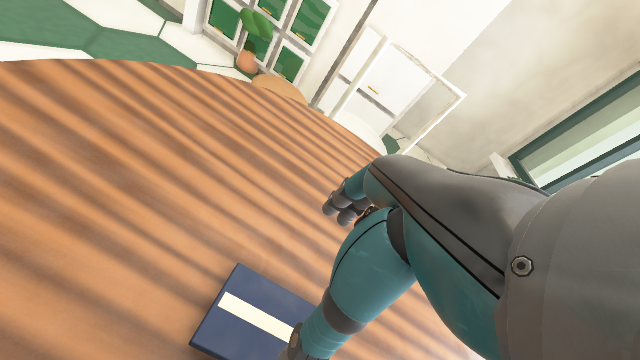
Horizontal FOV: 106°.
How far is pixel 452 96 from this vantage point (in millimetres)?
2695

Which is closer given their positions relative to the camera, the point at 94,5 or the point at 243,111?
the point at 243,111

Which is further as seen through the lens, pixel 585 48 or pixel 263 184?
pixel 585 48

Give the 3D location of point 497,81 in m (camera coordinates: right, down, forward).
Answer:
(1.844, -1.023, 2.505)

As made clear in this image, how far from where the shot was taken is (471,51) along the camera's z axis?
2.413 m

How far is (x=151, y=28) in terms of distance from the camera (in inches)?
69.17

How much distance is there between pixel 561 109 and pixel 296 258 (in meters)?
3.433

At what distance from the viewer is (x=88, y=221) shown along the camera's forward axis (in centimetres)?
26.2

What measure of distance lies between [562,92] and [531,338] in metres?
3.497

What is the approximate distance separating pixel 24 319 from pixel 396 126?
320.7 cm

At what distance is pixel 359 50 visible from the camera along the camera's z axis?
5.777ft

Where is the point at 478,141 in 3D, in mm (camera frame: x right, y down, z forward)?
(1913, -465, 2910)

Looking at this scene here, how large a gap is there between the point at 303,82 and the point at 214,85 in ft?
5.402

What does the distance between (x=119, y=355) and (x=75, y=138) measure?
0.868ft

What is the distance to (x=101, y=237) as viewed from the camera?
259mm

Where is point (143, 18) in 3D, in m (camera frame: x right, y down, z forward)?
(-1.304, -1.193, 1.781)

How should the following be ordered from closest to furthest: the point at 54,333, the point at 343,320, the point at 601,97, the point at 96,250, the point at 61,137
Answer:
the point at 343,320 < the point at 54,333 < the point at 96,250 < the point at 61,137 < the point at 601,97

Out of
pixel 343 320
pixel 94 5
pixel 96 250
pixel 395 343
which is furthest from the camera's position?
pixel 94 5

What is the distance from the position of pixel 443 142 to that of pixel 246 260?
126.68 inches

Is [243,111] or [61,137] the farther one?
[243,111]

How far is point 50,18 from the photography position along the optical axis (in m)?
1.342

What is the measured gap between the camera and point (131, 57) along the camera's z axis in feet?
4.847

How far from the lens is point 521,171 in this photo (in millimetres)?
2332
